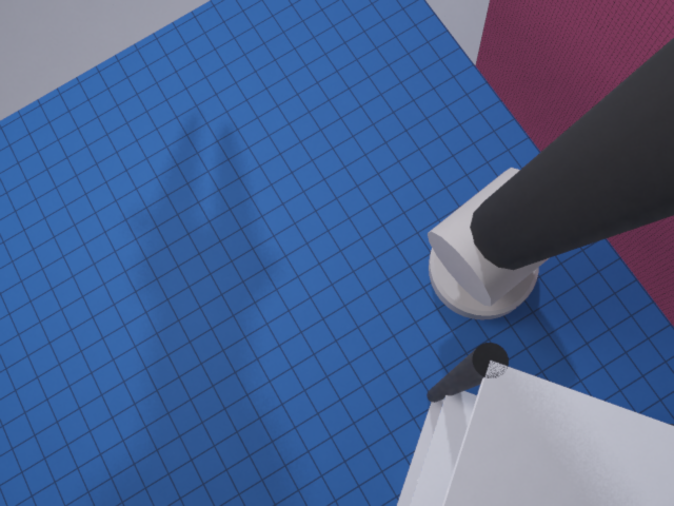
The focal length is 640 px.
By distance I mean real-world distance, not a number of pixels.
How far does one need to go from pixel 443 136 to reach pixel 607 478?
20.96 inches

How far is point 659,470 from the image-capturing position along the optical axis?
23.3 centimetres

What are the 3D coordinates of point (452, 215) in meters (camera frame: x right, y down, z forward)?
(0.099, -0.032, 0.547)

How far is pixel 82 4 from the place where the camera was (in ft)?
5.938

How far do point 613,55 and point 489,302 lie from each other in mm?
602

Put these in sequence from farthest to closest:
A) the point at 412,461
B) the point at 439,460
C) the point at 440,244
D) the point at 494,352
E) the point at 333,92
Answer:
the point at 333,92 → the point at 412,461 → the point at 440,244 → the point at 439,460 → the point at 494,352

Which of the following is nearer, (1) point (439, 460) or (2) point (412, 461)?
(1) point (439, 460)

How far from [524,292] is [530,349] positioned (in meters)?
0.064

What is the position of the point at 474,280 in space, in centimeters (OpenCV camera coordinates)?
(11.5, 2.3, 53.5)

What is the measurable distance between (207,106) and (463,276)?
385 mm

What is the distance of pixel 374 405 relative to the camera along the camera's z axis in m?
0.655

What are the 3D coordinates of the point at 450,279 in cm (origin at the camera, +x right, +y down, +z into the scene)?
(11.4, 2.7, 64.4)

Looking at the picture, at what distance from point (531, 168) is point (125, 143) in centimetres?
53.5

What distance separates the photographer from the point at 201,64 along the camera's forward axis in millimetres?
773

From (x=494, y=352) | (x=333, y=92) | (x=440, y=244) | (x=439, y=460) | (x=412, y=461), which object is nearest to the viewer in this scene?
(x=494, y=352)

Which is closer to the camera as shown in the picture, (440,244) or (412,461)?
(440,244)

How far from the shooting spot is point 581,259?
672 mm

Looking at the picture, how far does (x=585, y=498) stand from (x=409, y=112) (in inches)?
22.01

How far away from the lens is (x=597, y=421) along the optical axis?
0.784ft

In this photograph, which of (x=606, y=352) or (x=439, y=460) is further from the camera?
(x=606, y=352)

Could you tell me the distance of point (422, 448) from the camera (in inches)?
24.93

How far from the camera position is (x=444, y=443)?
1.435ft

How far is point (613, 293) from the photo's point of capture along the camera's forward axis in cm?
66.0
